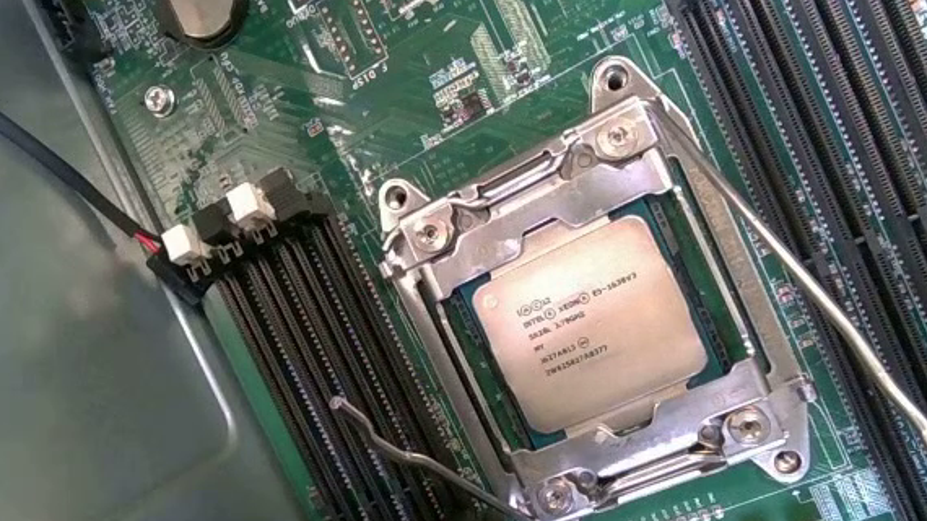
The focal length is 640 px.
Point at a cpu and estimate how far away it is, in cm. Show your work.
Position in the image: (596, 329)
Opposite edges: (496, 360), (675, 281)
Span in the image = √((675 - 496)² + (360 - 281)²) = 196 px
Physical span ≈ 4.3 cm
Depth = focal length · physical span / span in the image = 640 · 4.3 / 196 = 14.0 cm
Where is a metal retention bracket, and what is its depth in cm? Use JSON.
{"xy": [617, 186], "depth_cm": 13.8}
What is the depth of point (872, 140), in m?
0.129
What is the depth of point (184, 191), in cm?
17.1
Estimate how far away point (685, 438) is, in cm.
14.3
